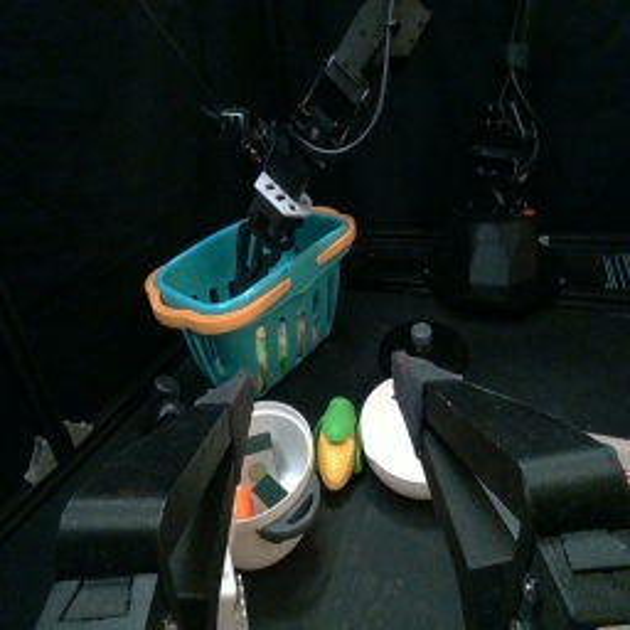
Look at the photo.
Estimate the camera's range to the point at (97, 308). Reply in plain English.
It's roughly 0.500m from the lens.
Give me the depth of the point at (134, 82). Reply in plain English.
It's about 0.518m away.
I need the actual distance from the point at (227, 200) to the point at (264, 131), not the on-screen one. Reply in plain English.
They're about 0.225m apart.
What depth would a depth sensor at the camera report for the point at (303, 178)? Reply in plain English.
It's 0.486m away.
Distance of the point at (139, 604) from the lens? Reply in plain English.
It's roughly 0.067m from the lens.
